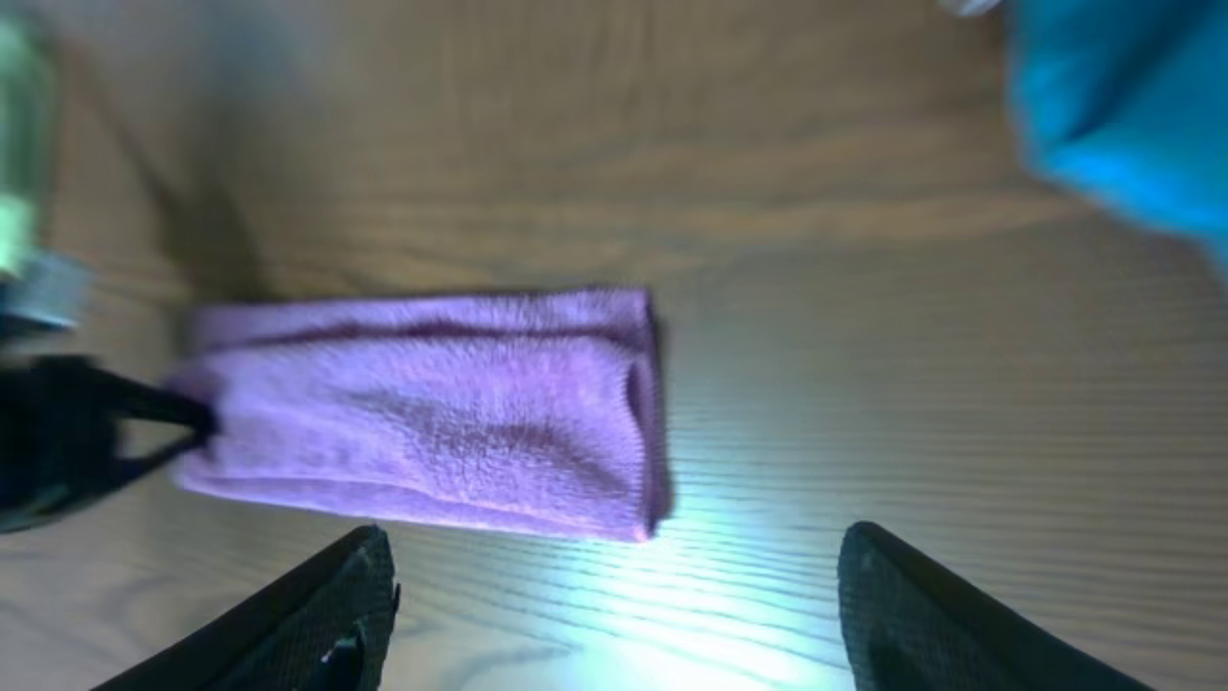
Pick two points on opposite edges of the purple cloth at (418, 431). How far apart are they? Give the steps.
True size ≈ 11.8 cm
Endpoints: (413, 299), (422, 520)
Size in the image = √((422 - 413)² + (520 - 299)²) = 221 px
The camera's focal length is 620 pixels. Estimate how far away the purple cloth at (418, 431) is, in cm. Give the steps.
Distance = focal length · true size / size in the image = 620 · 11.8 / 221 = 33.1 cm
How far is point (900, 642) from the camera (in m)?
0.076
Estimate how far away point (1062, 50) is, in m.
0.192
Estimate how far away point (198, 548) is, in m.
0.416
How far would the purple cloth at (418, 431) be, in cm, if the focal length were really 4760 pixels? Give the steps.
Distance = focal length · true size / size in the image = 4760 · 11.8 / 221 = 254.2 cm
